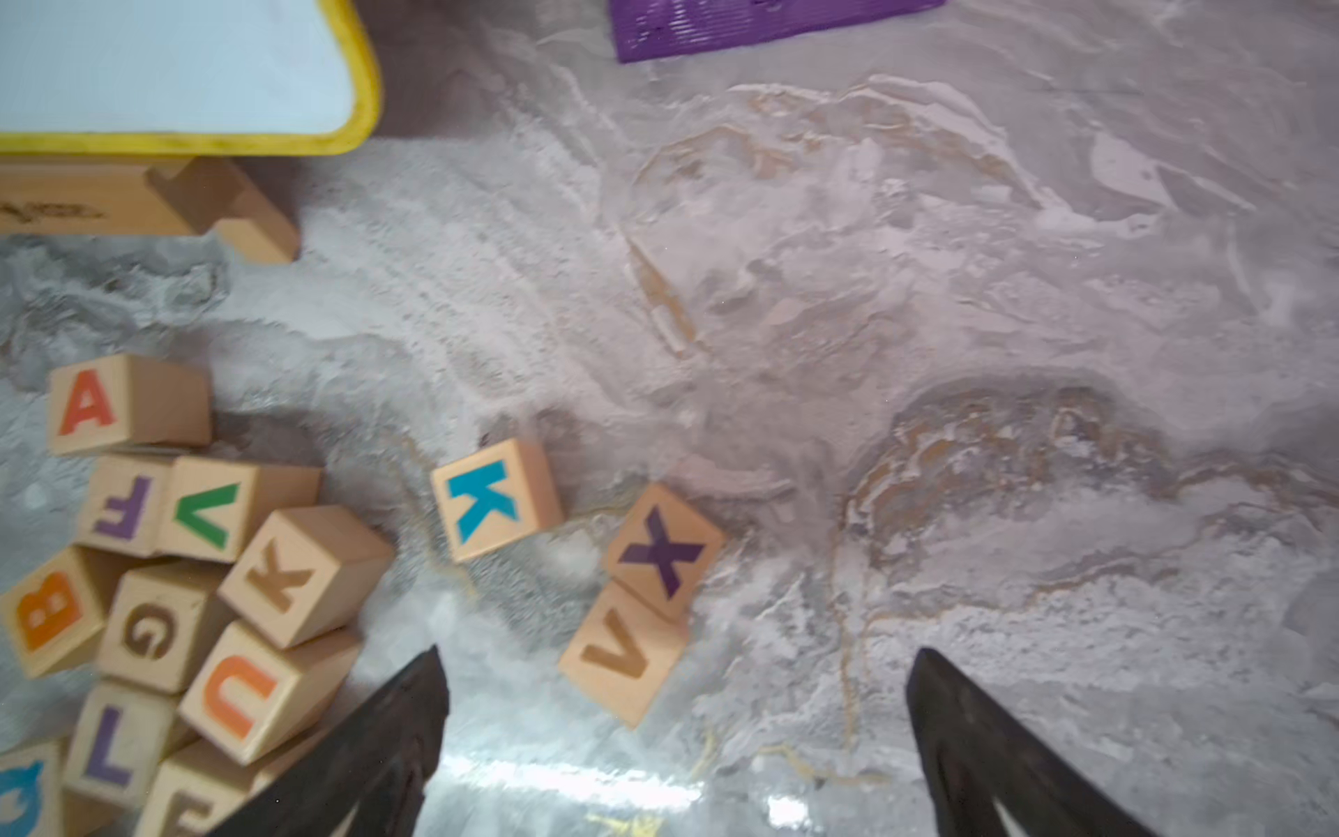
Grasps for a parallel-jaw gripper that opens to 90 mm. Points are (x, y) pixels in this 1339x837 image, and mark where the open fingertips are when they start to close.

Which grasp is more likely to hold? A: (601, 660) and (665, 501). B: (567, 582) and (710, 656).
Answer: B

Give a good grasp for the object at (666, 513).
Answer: [[579, 551], [722, 622]]

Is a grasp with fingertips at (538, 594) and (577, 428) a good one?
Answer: No

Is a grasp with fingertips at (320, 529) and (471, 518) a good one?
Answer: No

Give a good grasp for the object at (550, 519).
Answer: [[482, 578], [524, 415]]

